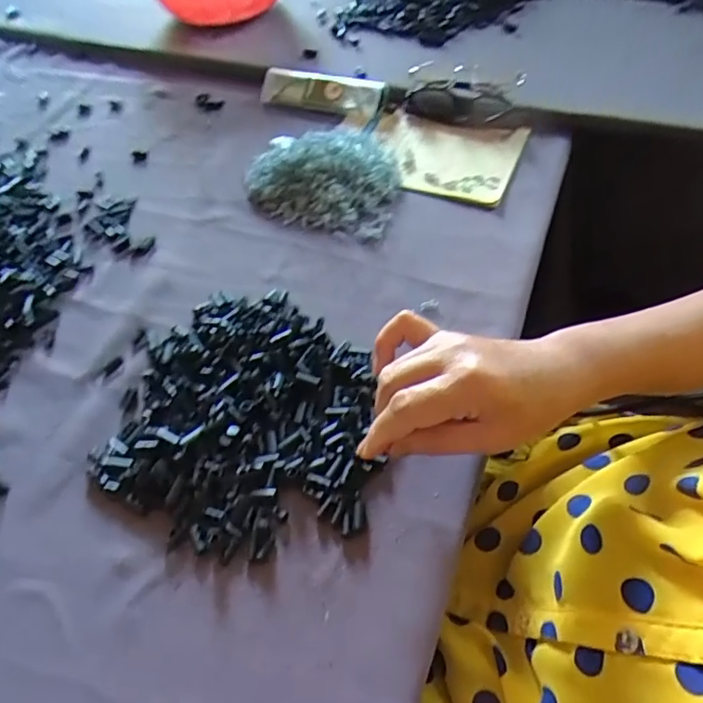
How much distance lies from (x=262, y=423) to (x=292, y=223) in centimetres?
23.3

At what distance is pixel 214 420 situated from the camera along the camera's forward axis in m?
0.392

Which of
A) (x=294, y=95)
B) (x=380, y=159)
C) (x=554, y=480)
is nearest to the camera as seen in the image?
(x=554, y=480)

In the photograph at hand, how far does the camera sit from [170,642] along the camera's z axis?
325mm

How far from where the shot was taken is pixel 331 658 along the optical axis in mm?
310

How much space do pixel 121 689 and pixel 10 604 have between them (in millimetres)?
96

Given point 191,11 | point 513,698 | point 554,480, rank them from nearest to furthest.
1. point 513,698
2. point 554,480
3. point 191,11

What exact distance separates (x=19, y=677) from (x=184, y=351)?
23.3cm

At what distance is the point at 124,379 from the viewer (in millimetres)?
441

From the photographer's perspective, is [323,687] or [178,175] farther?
[178,175]

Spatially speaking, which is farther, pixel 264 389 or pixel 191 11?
pixel 191 11

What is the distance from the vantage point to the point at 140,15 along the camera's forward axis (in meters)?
0.952

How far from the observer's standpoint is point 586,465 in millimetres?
409

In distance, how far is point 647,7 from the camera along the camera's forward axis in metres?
0.766

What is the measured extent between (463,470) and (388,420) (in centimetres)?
9.3

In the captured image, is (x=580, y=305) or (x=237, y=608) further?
(x=580, y=305)

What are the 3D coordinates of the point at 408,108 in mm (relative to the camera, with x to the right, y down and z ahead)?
(67, -287, 639)

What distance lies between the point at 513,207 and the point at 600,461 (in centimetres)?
26.2

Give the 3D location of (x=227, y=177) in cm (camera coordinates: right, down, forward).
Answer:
(-13.6, -19.1, 59.4)

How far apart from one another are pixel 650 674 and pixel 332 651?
0.165 metres

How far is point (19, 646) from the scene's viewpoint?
0.330 meters

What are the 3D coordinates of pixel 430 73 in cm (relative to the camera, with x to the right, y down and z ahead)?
(9.5, -33.5, 65.5)

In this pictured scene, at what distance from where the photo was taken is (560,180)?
0.571m
